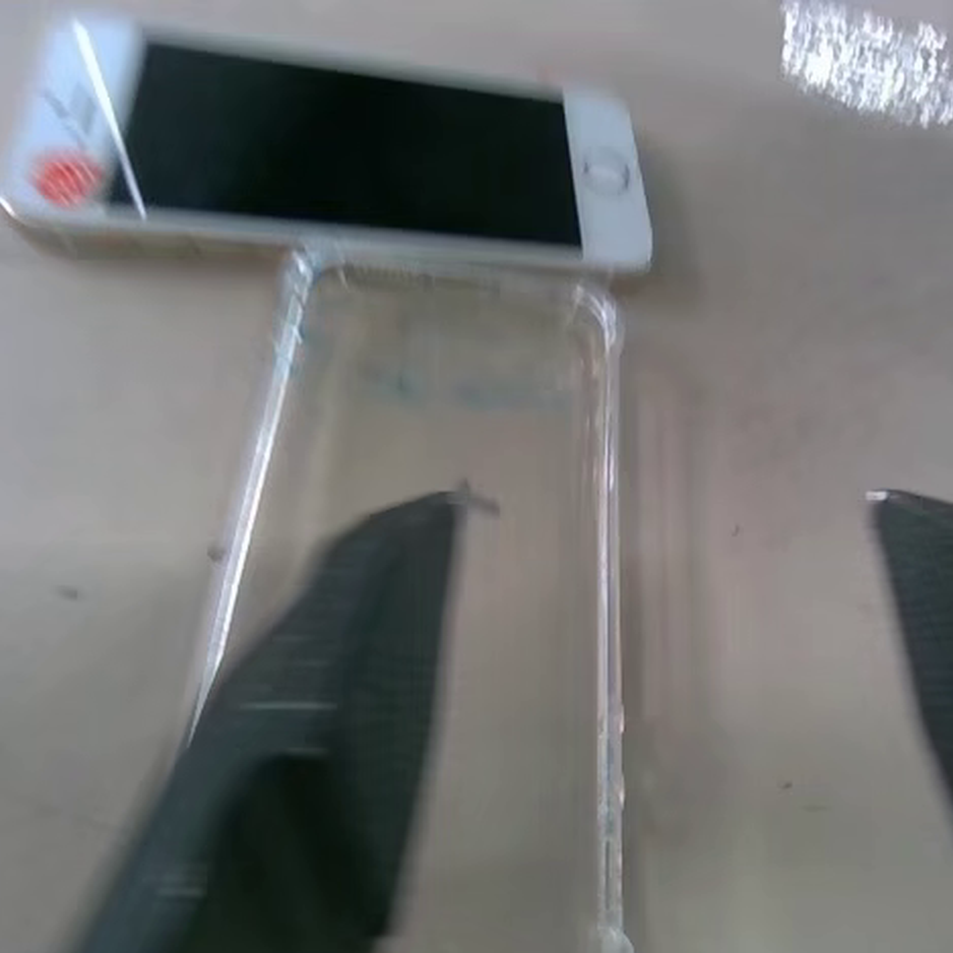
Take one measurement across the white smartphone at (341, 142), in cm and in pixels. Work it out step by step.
Actual span ≈ 12.3 cm
Edge pixels: (22, 120), (636, 164)
Span in pixels = √((636 - 22)² + (164 - 120)²) = 616 px
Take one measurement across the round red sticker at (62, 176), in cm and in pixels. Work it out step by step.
Actual span ≈ 1.1 cm
Edge pixels: (44, 196), (85, 154)
Span in pixels = √((85 - 44)² + (196 - 154)²) = 59 px
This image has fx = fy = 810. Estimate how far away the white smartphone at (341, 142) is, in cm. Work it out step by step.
Depth = focal length × actual span / span in pixels = 810 × 12.3 / 616 = 16.2 cm
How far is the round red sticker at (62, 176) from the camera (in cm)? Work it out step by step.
Depth = focal length × actual span / span in pixels = 810 × 1.1 / 59 = 15.1 cm
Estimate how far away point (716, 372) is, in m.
0.165
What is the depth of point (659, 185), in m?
0.187
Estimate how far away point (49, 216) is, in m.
0.143
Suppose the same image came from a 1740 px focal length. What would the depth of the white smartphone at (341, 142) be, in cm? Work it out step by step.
Depth = focal length × actual span / span in pixels = 1740 × 12.3 / 616 = 34.7 cm
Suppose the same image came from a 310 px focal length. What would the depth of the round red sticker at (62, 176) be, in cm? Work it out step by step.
Depth = focal length × actual span / span in pixels = 310 × 1.1 / 59 = 5.8 cm
